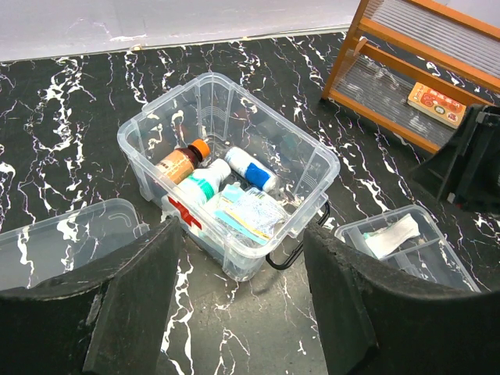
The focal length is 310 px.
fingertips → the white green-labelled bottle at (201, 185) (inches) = 10.3
